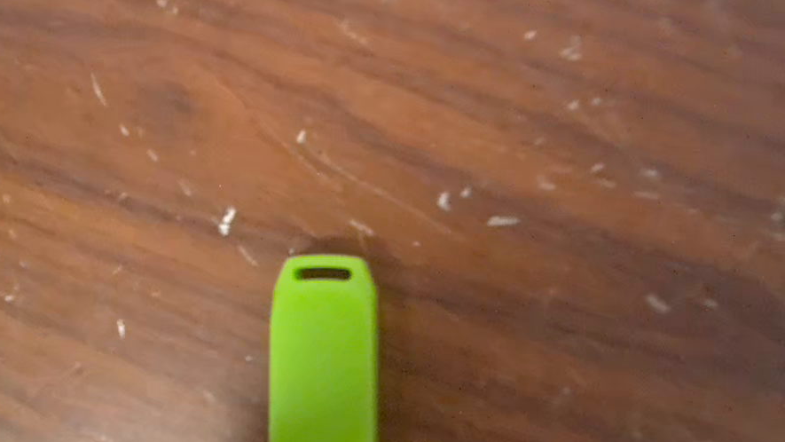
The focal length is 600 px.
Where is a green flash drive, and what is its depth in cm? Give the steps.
Position in the image: (326, 295)
Edge pixels: (269, 438), (376, 439)
Size in the image = sqrt((376 - 269)^2 + (439 - 438)^2) = 107 px
True size: about 1.9 cm
Distance = focal length * true size / size in the image = 600 * 1.9 / 107 = 10.7 cm
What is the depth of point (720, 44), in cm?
10.5
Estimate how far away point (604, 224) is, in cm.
10.7
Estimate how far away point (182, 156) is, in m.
0.122
